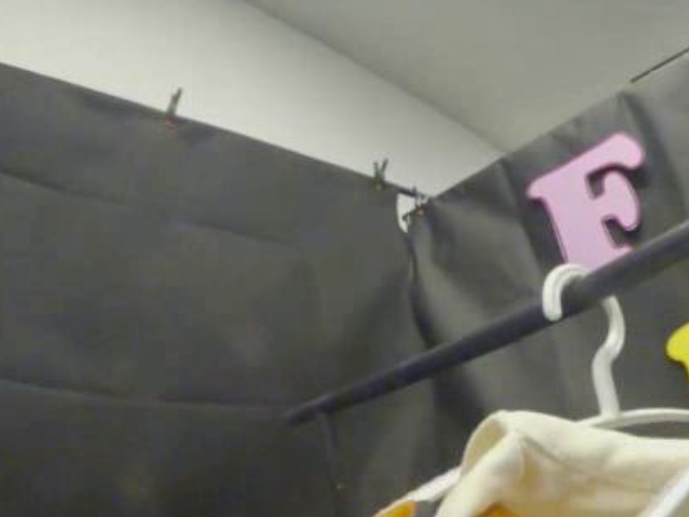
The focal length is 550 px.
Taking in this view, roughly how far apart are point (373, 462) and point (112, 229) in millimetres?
670

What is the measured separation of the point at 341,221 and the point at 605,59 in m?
1.708

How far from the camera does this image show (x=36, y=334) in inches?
29.62

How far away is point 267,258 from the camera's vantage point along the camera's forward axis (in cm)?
111.2

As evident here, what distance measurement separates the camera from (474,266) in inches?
45.83

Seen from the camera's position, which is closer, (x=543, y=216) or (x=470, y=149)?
(x=543, y=216)

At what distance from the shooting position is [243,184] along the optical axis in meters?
1.196

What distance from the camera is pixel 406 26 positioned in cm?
208.4

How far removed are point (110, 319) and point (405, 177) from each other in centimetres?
101.8

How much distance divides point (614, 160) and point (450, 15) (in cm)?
140.2

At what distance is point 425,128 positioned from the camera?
2.170 metres

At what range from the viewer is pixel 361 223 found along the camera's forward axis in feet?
4.401

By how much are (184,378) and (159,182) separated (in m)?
0.461

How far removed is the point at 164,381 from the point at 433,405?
0.546 metres

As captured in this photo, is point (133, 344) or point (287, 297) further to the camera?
point (287, 297)

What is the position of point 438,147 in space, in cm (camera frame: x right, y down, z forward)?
(38.4, -52.2, 215.8)

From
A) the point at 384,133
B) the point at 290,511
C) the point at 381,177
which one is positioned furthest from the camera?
the point at 384,133

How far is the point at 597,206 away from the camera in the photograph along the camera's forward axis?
975 millimetres

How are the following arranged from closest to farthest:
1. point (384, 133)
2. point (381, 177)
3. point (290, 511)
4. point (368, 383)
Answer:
point (368, 383) → point (290, 511) → point (381, 177) → point (384, 133)

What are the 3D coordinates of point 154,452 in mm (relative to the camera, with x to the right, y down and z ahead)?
(-306, 343, 762)

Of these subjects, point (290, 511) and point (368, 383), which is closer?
point (368, 383)

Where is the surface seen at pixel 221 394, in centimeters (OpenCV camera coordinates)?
(-21.4, 26.3, 87.9)

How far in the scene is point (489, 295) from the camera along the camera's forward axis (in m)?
1.097
